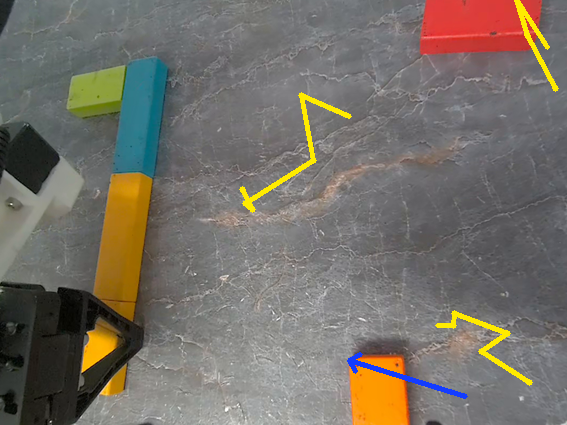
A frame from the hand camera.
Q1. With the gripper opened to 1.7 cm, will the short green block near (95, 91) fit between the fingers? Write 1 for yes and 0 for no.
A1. 0

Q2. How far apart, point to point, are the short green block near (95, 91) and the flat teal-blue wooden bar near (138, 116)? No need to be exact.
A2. 6 cm.

